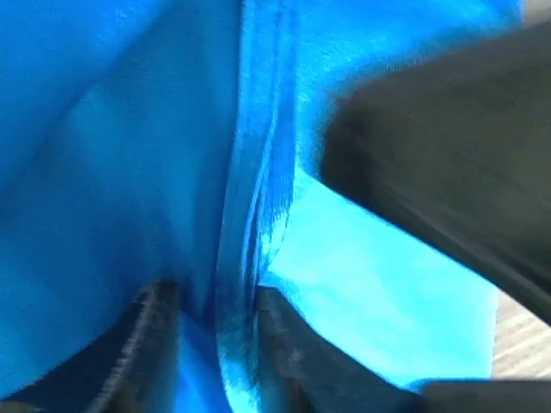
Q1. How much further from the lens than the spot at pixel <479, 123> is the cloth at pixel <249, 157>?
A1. Looks like 76 mm.

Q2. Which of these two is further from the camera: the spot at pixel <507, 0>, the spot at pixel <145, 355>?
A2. The spot at pixel <507, 0> is the more distant one.

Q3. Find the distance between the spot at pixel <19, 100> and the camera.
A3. Close to 118 mm.

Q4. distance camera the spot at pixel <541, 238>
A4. The camera is 68 mm from the spot at pixel <541, 238>.

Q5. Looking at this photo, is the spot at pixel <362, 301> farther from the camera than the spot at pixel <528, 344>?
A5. no

